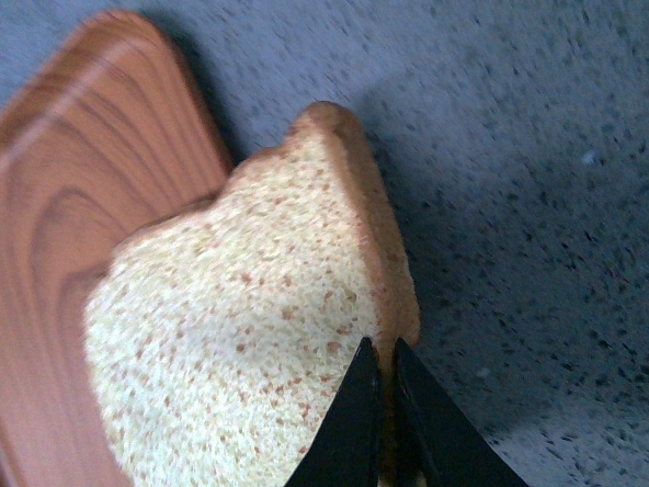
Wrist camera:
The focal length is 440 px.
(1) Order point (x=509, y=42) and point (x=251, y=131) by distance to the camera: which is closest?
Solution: Point (x=509, y=42)
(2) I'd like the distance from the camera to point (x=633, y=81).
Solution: 10.2cm
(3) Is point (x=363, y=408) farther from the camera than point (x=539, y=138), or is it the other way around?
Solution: Point (x=539, y=138)
